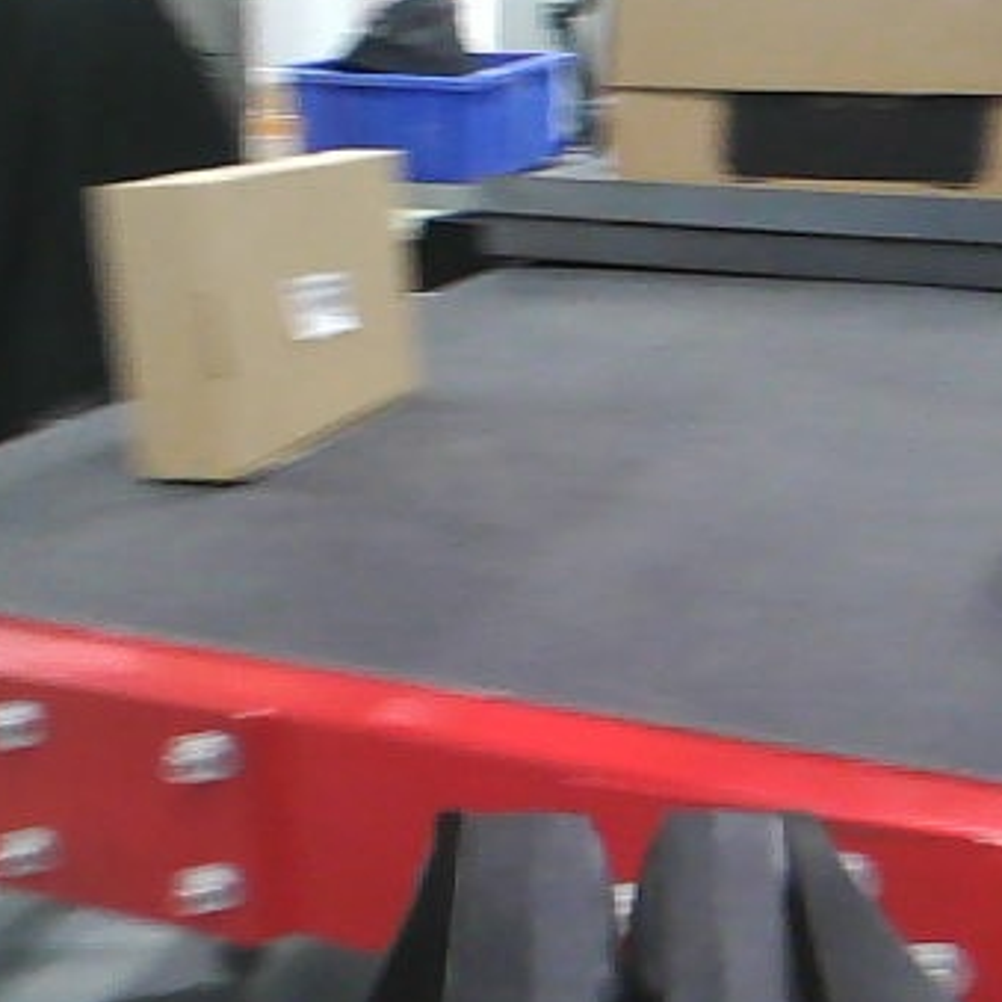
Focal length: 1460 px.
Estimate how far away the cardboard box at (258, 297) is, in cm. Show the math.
True span ≈ 15.3 cm
Edges: (241, 168), (281, 461)
Apparent span = √((281 − 241)² + (461 − 168)²) = 296 px
Depth = focal length × true span / apparent span = 1460 × 15.3 / 296 = 75.5 cm
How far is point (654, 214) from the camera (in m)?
1.334
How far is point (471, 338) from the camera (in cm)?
107.0
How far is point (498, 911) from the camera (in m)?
0.101
